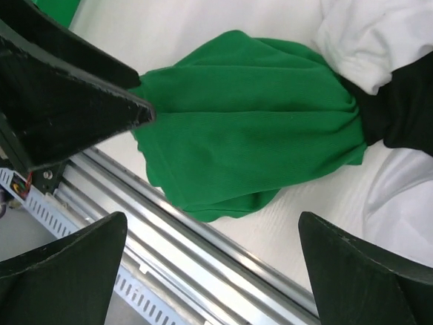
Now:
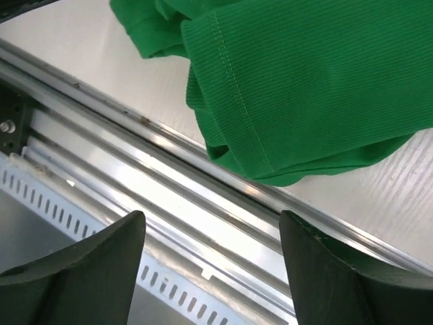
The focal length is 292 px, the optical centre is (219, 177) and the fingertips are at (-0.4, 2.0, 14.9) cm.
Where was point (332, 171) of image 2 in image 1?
[234, 213]
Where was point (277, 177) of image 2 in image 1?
[198, 213]
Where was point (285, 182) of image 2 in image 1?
[206, 218]
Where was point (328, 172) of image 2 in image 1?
[232, 214]
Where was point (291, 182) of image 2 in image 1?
[211, 219]
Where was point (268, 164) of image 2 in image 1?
[182, 198]
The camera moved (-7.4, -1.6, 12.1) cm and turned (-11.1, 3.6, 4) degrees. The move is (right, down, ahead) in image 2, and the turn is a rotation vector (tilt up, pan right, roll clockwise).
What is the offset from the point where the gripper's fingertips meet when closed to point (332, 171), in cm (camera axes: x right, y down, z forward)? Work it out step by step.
Same point in image 1: (234, 213)
Lens distortion: small
Corrected for the turn = (234, 213) rotated by (11.1, -3.6, -4) degrees = (216, 156)
Shift in x = 216 - 332 = -116 px
Pixels from centre = 216 - 219 = -3 px
Depth = (focal length * move right - pixels from centre * move ahead) / shift = (292 * (-7.4) - (-3) * 12.1) / (-116) = (-2160.8 - (-36.3)) / (-116) = -2124.5 / (-116) = 18.3 cm
Right of the camera = (x - centre x) * depth / focal length = (332 - 219) * 18.3 / 292 = 7.1 cm
Down from the camera = (y - centre y) * depth / focal length = (171 - 177) * 18.3 / 292 = -0.4 cm
From the fingertips = (right, down, depth) - fingertips = (7.1, -0.4, 18.3) - (-0.4, 2.0, 14.9) = (7.5, -2.4, 3.4) cm
If I closed now, would that point be between the fingertips? no
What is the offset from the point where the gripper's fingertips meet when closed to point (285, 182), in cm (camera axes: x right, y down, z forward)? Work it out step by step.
Same point in image 1: (206, 218)
Lens distortion: small
Corrected for the turn = (206, 218) rotated by (11.1, -3.6, -4) degrees = (189, 163)
Shift in x = 189 - 285 = -96 px
Pixels from centre = 189 - 219 = -30 px
Depth = (focal length * move right - pixels from centre * move ahead) / shift = (292 * (-7.4) - (-30) * 12.1) / (-96) = (-2160.8 - (-363)) / (-96) = -1797.8 / (-96) = 18.7 cm
Right of the camera = (x - centre x) * depth / focal length = (285 - 219) * 18.7 / 292 = 4.2 cm
Down from the camera = (y - centre y) * depth / focal length = (182 - 177) * 18.7 / 292 = 0.3 cm
From the fingertips = (right, down, depth) - fingertips = (4.2, 0.3, 18.7) - (-0.4, 2.0, 14.9) = (4.6, -1.7, 3.8) cm
If I closed now, would that point be between the fingertips? no
